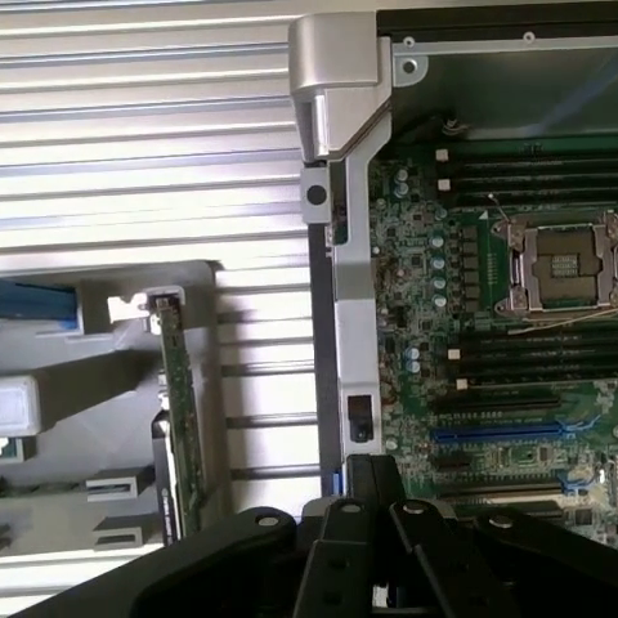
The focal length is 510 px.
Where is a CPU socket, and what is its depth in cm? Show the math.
Position in the image: (564, 263)
Edge pixels: (563, 220), (566, 318)
Span in pixels = √((566 - 563)² + (318 - 220)²) = 98 px
Actual span ≈ 6.9 cm
Depth = focal length · actual span / span in pixels = 510 · 6.9 / 98 = 35.9 cm
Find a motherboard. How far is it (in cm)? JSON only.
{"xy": [561, 289], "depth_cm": 35.5}
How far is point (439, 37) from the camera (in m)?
0.206
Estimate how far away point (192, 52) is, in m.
0.374
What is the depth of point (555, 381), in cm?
35.7
